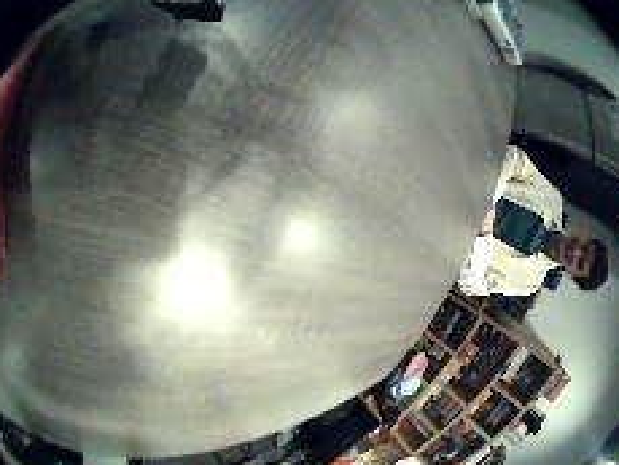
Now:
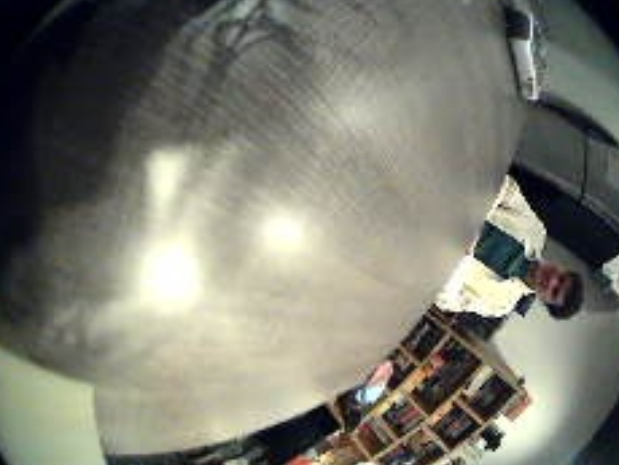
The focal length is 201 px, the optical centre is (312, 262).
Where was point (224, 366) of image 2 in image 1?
[240, 368]
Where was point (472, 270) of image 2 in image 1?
[492, 250]
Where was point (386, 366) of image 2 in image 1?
[419, 358]
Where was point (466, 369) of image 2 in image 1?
[503, 353]
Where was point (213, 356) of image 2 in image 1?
[228, 359]
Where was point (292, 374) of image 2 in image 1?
[307, 373]
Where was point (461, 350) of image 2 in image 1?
[495, 334]
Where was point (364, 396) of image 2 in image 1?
[400, 390]
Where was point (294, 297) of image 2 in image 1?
[290, 302]
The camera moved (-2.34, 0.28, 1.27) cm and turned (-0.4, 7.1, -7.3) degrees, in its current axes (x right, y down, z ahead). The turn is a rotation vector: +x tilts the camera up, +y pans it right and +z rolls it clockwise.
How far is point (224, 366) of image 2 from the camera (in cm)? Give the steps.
In image 1: (240, 368)
Lens distortion: too large to triangulate
Depth by eye ≈ 11.5 cm
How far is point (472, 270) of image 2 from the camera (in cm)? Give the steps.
In image 1: (492, 250)
Lens distortion: too large to triangulate
Depth by eye ≈ 67.2 cm
